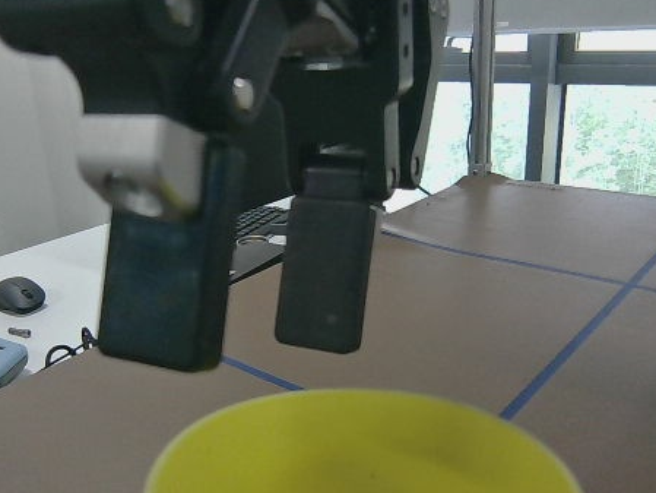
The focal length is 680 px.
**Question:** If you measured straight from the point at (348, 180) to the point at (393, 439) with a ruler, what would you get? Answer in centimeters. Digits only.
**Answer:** 7.2

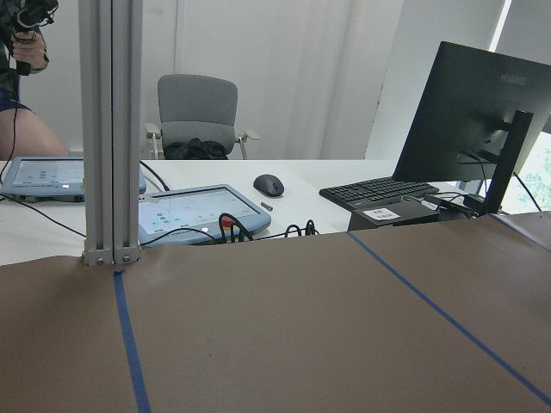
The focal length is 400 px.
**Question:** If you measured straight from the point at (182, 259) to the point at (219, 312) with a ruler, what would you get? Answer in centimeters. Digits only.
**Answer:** 12.3

